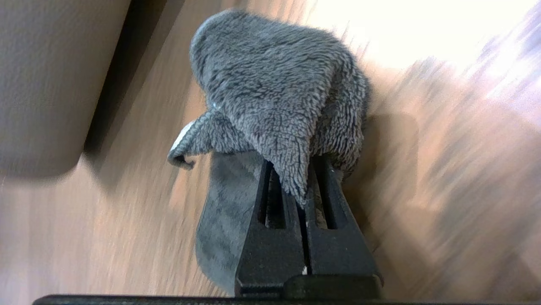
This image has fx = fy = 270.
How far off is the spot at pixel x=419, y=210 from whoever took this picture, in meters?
Roughly 0.129 meters
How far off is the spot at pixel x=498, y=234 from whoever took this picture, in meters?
Roughly 0.112 meters
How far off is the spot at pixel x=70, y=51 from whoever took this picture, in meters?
Roughly 0.222 meters
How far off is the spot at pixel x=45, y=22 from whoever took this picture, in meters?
Roughly 0.201 meters
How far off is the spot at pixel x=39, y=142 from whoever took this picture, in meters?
Roughly 0.262 meters
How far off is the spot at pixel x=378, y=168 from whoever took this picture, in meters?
Roughly 0.140 meters
